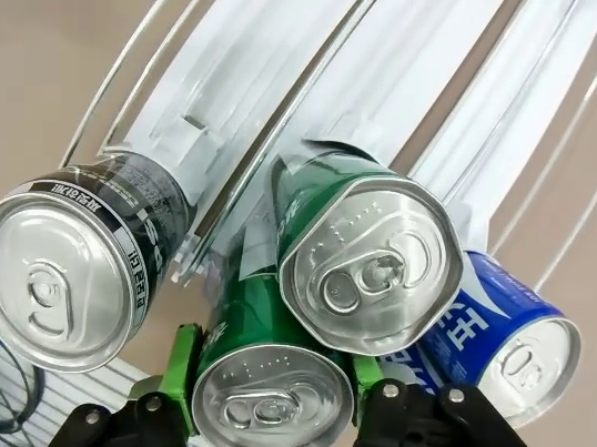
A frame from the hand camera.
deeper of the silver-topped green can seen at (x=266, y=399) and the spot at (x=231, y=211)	spot at (x=231, y=211)
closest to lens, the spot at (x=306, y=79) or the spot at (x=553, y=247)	spot at (x=306, y=79)
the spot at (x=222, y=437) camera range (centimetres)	11.9
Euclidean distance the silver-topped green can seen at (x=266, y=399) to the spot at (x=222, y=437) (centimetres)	2.3
